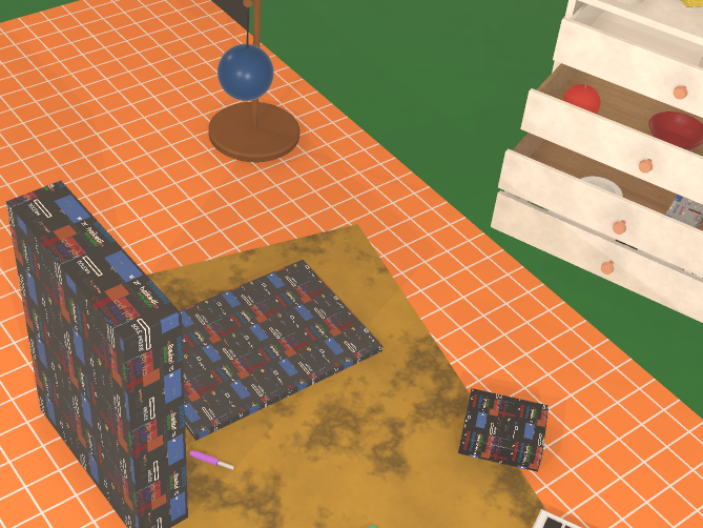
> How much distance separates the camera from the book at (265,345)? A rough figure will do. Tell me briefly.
I'd say 131 cm.
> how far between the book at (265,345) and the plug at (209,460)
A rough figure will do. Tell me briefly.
Just about 17 cm.
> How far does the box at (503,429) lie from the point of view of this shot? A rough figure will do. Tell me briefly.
Roughly 123 cm.
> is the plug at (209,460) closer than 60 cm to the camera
No.
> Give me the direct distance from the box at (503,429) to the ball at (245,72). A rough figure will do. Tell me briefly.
Looks like 50 cm.
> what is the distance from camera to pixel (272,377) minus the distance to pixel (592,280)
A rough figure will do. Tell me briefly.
My estimate is -135 cm.
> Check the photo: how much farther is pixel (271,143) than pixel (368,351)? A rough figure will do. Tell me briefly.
Roughly 26 cm farther from the camera.
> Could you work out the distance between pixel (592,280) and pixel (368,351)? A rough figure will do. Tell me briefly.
approx 142 cm
